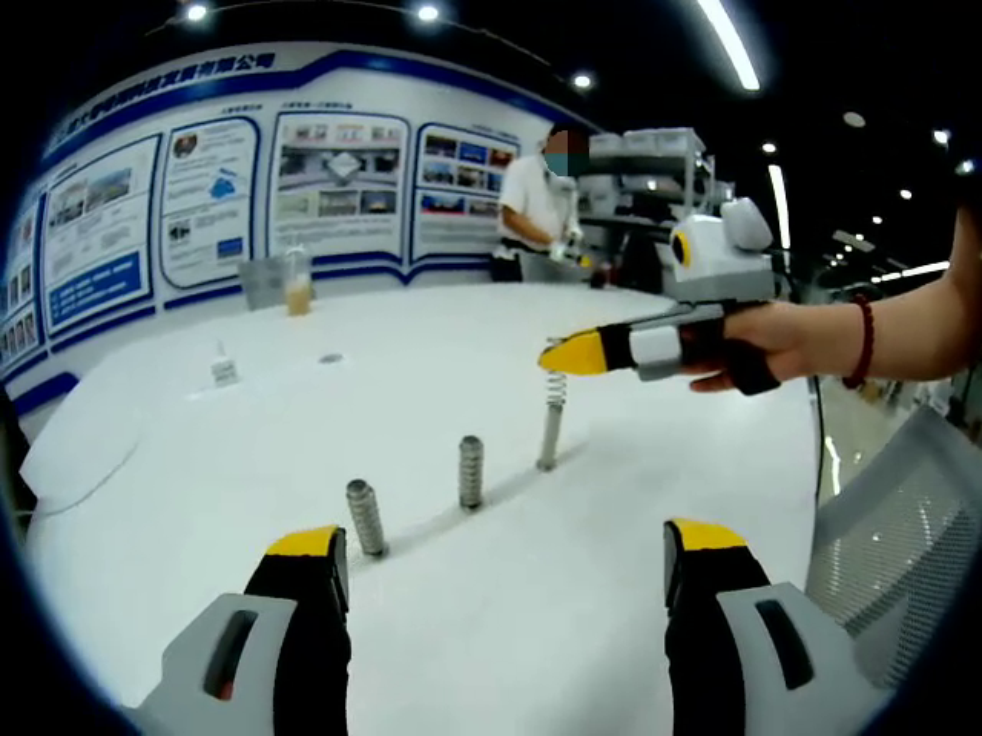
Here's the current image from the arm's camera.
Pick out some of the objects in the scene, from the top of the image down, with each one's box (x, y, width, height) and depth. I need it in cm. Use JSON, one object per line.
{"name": "white storage bin", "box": [623, 129, 83, 27], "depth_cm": 178.4}
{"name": "white storage bin", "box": [589, 133, 35, 22], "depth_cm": 209.0}
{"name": "white storage bin", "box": [578, 175, 40, 20], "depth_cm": 246.6}
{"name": "white storage bin", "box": [588, 192, 33, 24], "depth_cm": 235.2}
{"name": "gray mesh chair", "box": [519, 251, 72, 33], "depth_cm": 149.4}
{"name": "gray mesh chair", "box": [238, 258, 47, 53], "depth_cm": 122.6}
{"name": "metal spring", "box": [459, 435, 24, 74], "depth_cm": 19.4}
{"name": "metal spring", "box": [347, 480, 40, 77], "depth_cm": 14.8}

